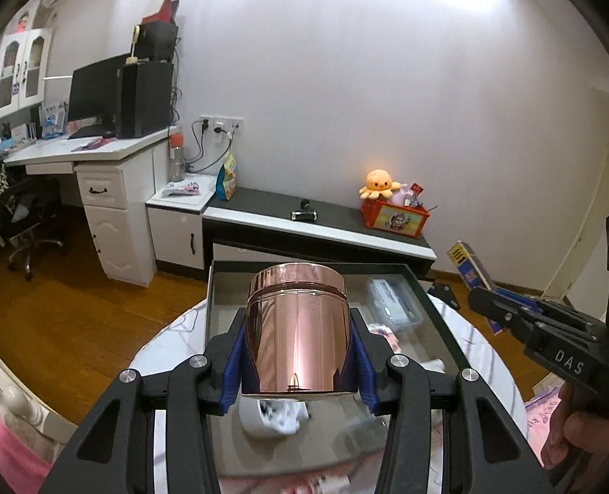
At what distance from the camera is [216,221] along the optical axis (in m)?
1.06

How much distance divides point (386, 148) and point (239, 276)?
1.21 m

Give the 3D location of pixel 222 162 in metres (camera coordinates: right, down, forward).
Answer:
(-0.452, -0.473, 1.255)

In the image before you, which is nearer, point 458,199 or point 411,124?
point 411,124

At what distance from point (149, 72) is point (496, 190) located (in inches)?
84.40

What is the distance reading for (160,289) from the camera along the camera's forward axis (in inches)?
44.20

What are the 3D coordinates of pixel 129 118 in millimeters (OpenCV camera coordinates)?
(-776, -582, 780)

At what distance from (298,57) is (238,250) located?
1.01 metres

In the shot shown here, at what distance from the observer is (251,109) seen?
1.11 metres

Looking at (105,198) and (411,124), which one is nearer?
(105,198)

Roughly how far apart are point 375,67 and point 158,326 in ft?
5.40

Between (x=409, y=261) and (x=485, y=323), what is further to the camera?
(x=485, y=323)

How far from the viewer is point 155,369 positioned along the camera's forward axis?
0.20 metres

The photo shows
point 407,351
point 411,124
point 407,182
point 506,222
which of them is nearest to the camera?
point 407,351

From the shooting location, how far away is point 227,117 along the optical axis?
1126 millimetres

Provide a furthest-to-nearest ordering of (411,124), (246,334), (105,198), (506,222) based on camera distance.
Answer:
(506,222) > (411,124) > (105,198) > (246,334)

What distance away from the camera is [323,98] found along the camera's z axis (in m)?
1.08

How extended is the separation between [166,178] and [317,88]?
0.91 m

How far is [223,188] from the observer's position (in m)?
1.15

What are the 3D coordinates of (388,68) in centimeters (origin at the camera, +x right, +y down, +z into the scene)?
(44.1, -91.9, 96.6)

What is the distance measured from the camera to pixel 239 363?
8.2 cm

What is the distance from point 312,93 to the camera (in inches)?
41.89

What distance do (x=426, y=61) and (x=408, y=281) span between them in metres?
1.29
